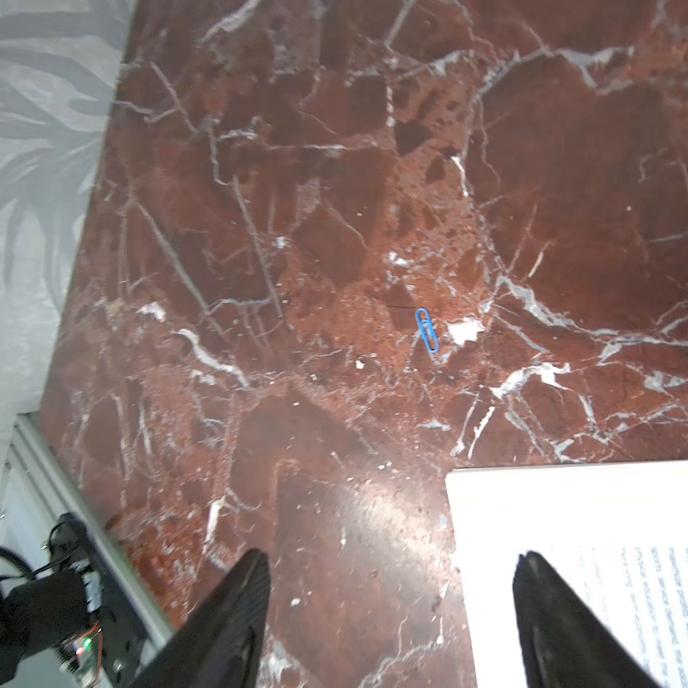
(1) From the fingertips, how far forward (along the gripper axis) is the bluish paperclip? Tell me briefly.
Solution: Something like 16.2 centimeters.
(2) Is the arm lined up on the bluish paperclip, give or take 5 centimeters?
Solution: yes
